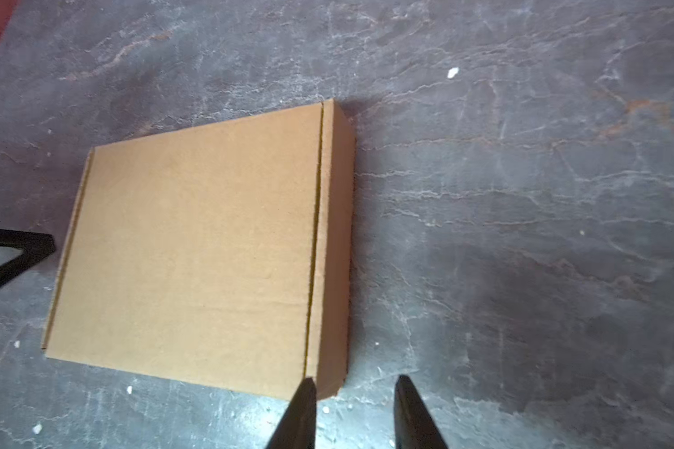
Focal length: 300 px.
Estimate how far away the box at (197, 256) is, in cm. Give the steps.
Actual span: about 14.1 cm
Edge pixels: (193, 382), (203, 126)
Span in pixels = sqrt((203 - 193)^2 + (382 - 126)^2) = 256 px
Distance = focal length * actual span / span in pixels = 300 * 14.1 / 256 = 16.5 cm
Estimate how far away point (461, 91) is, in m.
0.184
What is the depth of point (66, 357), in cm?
19.2
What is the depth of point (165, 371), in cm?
16.2
